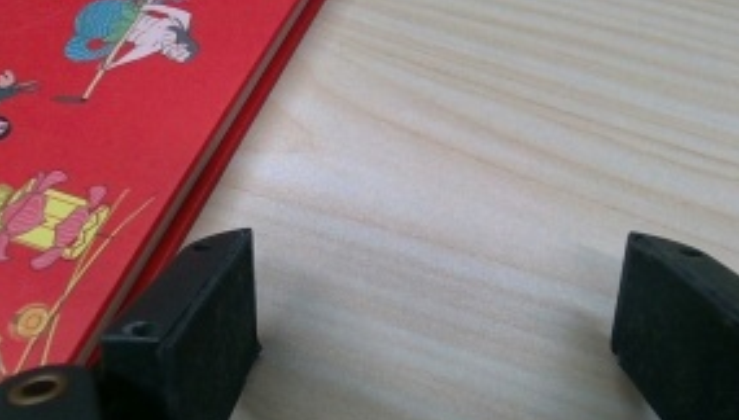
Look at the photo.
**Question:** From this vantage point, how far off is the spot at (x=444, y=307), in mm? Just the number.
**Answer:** 108

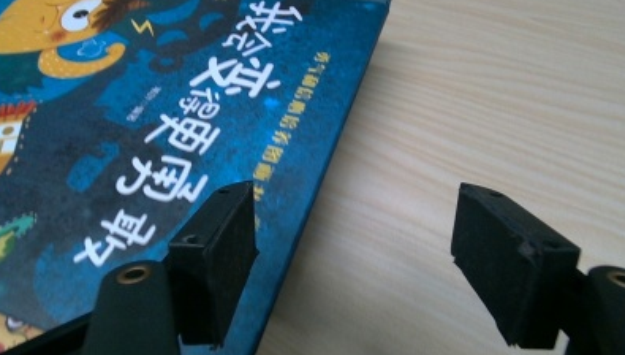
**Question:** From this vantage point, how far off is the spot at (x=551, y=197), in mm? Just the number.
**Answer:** 165

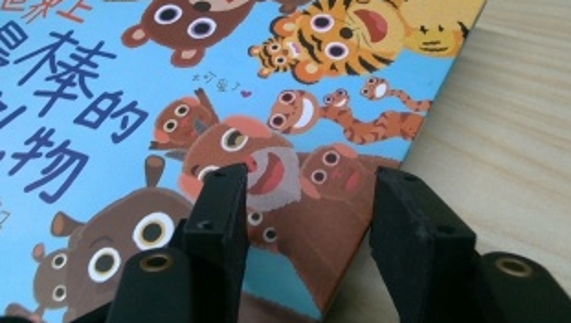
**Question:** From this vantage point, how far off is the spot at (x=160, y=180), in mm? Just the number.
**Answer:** 122

